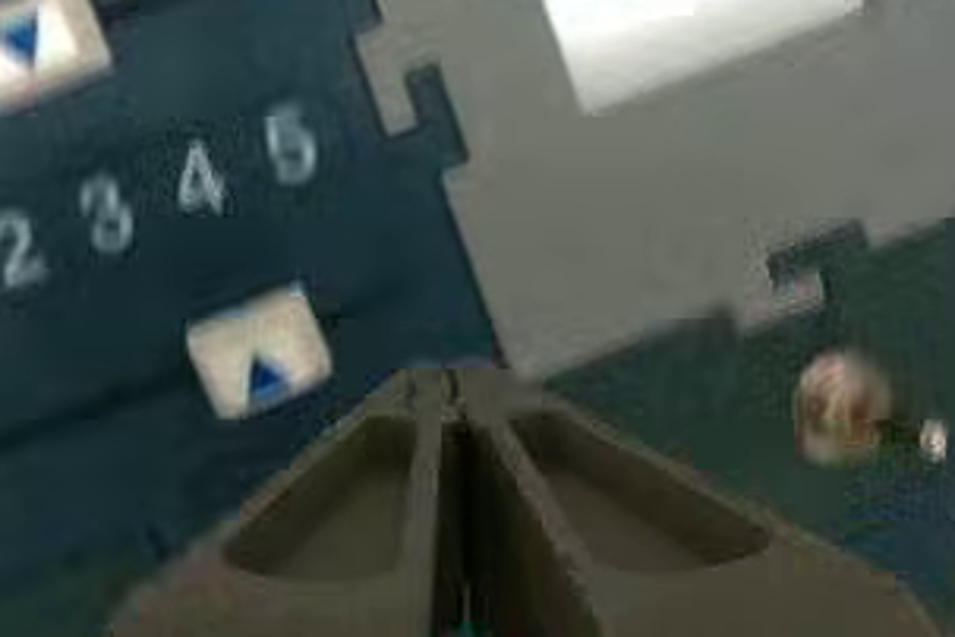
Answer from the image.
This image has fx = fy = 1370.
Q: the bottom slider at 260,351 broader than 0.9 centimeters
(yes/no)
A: yes
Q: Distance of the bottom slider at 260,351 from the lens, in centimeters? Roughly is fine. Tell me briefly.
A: The camera is separated from the bottom slider at 260,351 by 20 centimeters.
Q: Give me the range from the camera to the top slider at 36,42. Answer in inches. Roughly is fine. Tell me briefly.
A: The estimated depth of the top slider at 36,42 from the camera is 7 inches.
